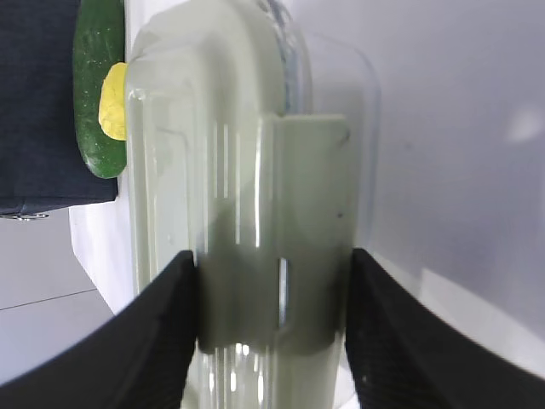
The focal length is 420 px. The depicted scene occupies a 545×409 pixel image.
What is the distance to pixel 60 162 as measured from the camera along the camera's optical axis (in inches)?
15.86

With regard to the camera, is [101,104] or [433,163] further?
[101,104]

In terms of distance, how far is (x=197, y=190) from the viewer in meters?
0.101

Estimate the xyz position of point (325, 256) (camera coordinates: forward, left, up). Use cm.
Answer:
(9.2, -1.1, -1.5)

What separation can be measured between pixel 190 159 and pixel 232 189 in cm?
2.0

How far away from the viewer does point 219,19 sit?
0.097m

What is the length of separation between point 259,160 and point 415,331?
44mm

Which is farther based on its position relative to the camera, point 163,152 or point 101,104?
point 101,104

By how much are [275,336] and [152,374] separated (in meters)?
0.028

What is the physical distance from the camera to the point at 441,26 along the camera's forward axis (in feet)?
0.372

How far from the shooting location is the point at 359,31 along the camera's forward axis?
13.8 cm

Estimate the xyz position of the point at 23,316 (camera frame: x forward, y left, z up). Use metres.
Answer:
(1.140, 0.679, -0.345)

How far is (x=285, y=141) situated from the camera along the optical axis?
0.269 ft

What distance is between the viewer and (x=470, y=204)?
0.111 meters

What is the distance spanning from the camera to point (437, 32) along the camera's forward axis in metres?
0.114

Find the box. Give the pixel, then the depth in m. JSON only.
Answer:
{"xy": [238, 170], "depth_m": 0.088}

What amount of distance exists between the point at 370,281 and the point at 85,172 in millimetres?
384

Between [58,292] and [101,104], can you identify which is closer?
[101,104]
